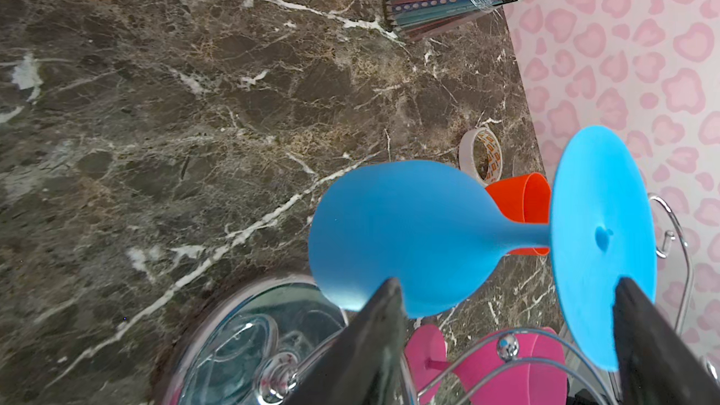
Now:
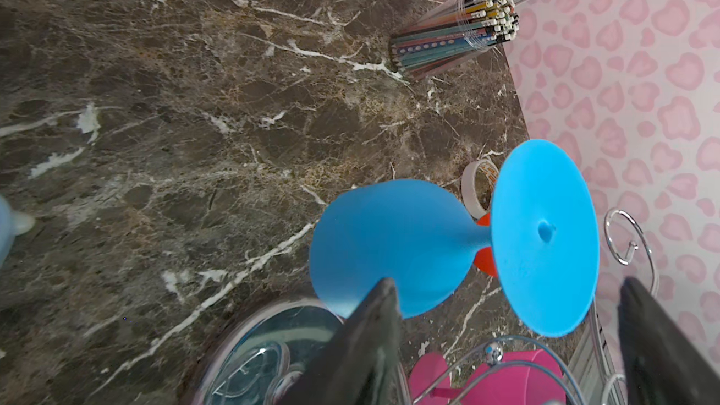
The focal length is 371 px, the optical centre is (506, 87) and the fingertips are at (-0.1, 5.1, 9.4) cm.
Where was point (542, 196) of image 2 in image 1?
[600, 197]
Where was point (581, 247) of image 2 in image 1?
[638, 256]
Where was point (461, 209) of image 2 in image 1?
[485, 198]
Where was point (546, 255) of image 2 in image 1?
[603, 265]
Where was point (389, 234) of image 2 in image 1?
[404, 222]
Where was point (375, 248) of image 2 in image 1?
[387, 237]
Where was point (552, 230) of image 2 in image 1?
[609, 236]
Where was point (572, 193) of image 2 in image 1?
[630, 194]
